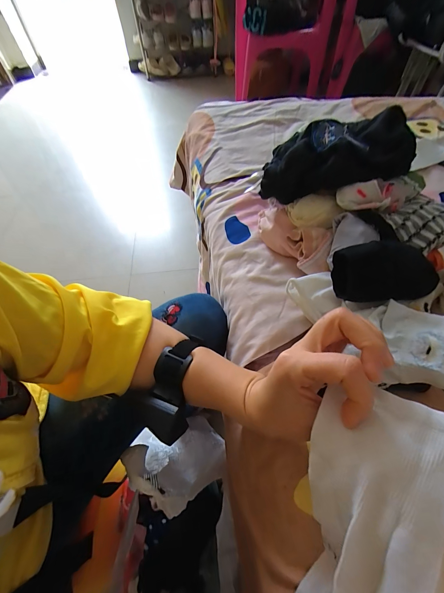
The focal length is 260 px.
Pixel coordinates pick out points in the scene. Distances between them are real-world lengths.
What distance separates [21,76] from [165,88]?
1035 millimetres

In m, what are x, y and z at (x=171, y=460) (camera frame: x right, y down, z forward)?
(-0.085, 0.276, 0.430)

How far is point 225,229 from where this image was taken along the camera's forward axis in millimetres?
443

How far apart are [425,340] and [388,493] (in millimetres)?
137

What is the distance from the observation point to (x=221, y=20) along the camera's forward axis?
5.561ft

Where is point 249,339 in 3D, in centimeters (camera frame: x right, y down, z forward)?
(3.5, 5.5, 33.0)

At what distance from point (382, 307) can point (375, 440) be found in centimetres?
14.2

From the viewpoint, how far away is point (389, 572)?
0.465 feet

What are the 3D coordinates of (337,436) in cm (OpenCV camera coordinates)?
(7.7, 9.3, 17.1)

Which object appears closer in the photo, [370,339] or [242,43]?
[370,339]

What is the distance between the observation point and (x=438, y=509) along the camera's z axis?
5.39 inches

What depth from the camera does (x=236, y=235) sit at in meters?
0.431

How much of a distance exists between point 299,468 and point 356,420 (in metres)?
0.118

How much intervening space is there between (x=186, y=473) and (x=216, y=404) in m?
0.279

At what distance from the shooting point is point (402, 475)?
0.481 ft

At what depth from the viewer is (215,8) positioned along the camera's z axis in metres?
1.652

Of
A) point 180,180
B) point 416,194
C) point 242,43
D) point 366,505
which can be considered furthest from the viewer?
point 242,43

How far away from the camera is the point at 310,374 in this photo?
0.576ft

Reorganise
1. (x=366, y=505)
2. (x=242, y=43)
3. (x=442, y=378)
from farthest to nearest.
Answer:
(x=242, y=43) → (x=442, y=378) → (x=366, y=505)

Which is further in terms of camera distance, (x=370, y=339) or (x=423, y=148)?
(x=423, y=148)

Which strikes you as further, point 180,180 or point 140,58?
point 140,58

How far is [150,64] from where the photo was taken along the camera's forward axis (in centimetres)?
194.9

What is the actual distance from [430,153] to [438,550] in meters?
0.640
